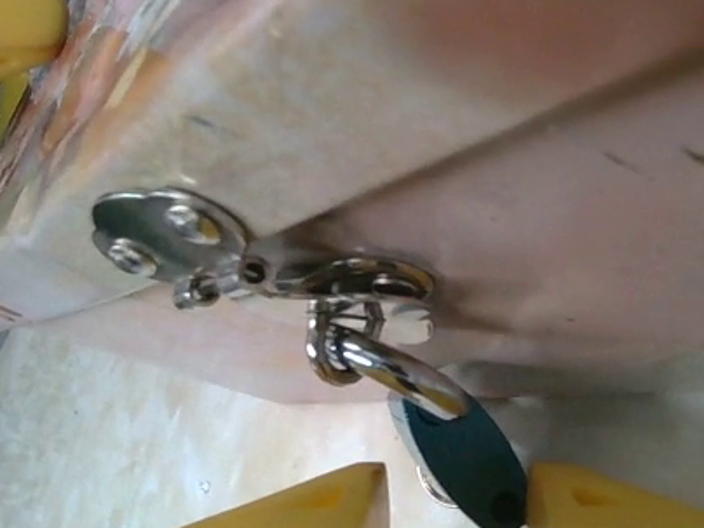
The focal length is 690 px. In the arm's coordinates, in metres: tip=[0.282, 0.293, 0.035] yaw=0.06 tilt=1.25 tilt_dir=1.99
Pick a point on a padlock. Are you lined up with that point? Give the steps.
Padlock: at (471, 462)
Where the gripper would land if lowered straight down: (486, 503)
Offset right in the picture: about -0.002 m
Offset up in the picture: about 0.006 m
Picture right, in the arm's axes = (cos(yaw), sin(yaw)) = (cos(0.06), sin(0.06)) = (0.998, 0.060)
Picture up, in the arm's axes = (-sin(yaw), cos(yaw)) = (-0.060, 0.998)
Move = offset right * picture right + offset up * picture up = -0.002 * (0.998, 0.060) + 0.006 * (-0.060, 0.998) = (-0.002, 0.006) m
New position = tip + move = (0.282, 0.293) + (-0.002, 0.006) = (0.280, 0.299) m
Length of the move = sqrt((-0.002)^2 + 0.006^2) = 0.006 m
Lined up (within 0.02 m)? 0.006 < 0.02, so yes
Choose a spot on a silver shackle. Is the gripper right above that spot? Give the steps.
Silver shackle: at (406, 373)
Where the gripper would land if lowered straight down: (486, 503)
Offset right in the picture: about 0.009 m (measured parallel to the ground, though from here the point appears left of the landing spot)
Offset up in the picture: about 0.010 m
Picture right, in the arm's axes = (cos(yaw), sin(yaw)) = (cos(0.06), sin(0.06)) = (0.998, 0.060)
Picture up, in the arm's axes = (-sin(yaw), cos(yaw)) = (-0.060, 0.998)
Move = offset right * picture right + offset up * picture up = 0.009 * (0.998, 0.060) + 0.010 * (-0.060, 0.998) = (0.008, 0.011) m
New position = tip + move = (0.282, 0.293) + (0.008, 0.011) = (0.290, 0.304) m
Length of the move = sqrt(0.008^2 + 0.011^2) = 0.014 m
Lined up (within 0.02 m)? 0.014 < 0.02, so yes
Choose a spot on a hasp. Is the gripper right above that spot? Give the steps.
Hasp: at (342, 276)
Where the gripper would land if lowered straight down: (486, 503)
Offset right in the picture: about 0.009 m (measured parallel to the ground, though from here the point appears left of the landing spot)
Offset up in the picture: about 0.018 m
Picture right, in the arm's axes = (cos(yaw), sin(yaw)) = (cos(0.06), sin(0.06)) = (0.998, 0.060)
Picture up, in the arm's axes = (-sin(yaw), cos(yaw)) = (-0.060, 0.998)
Move = offset right * picture right + offset up * picture up = 0.009 * (0.998, 0.060) + 0.018 * (-0.060, 0.998) = (0.008, 0.019) m
New position = tip + move = (0.282, 0.293) + (0.008, 0.019) = (0.290, 0.312) m
Length of the move = sqrt(0.008^2 + 0.019^2) = 0.021 m
Lined up (within 0.02 m)? 0.021 >= 0.02, so no
